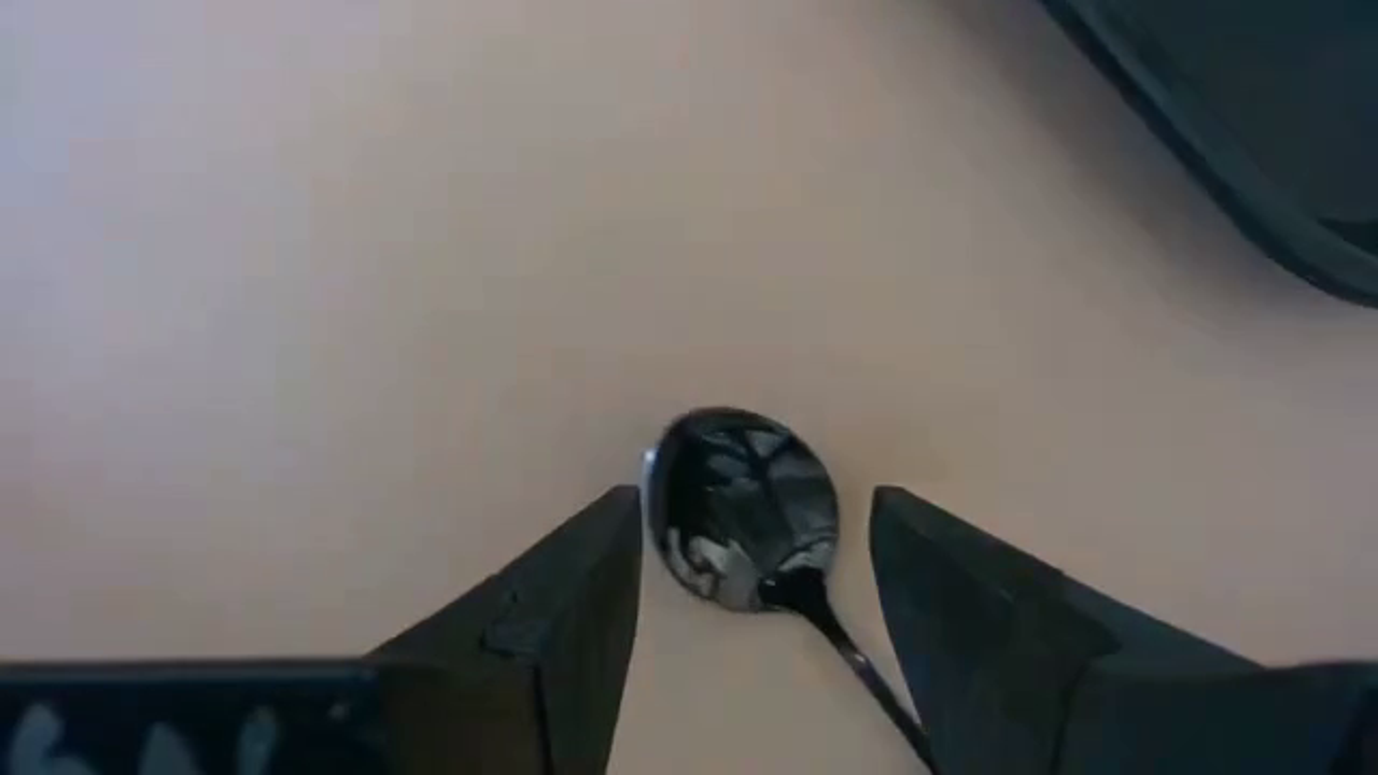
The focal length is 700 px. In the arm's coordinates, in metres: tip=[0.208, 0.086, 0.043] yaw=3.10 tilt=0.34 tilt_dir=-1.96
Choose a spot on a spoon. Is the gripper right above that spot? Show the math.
Spoon: at (739, 496)
Where the gripper would land: (734, 491)
Error right in the picture: about 0.001 m
Error up in the picture: about 0.000 m
Picture right, in the arm's axes = (cos(yaw), sin(yaw)) = (cos(3.10), sin(3.10)) = (-0.999, 0.042)
Picture up, in the arm's axes = (-sin(yaw), cos(yaw)) = (-0.042, -0.999)
Move = error right * picture right + error up * picture up = 0.001 * (-0.999, 0.042) + 0.000 * (-0.042, -0.999) = (-0.001, 0.000) m
Goal = tip + move = (0.208, 0.086) + (-0.001, 0.000) = (0.207, 0.086) m
Length of the move = sqrt((-0.001)^2 + 0.000^2) = 0.001 m
Lined up (within 0.02 m)? 0.001 < 0.02, so yes
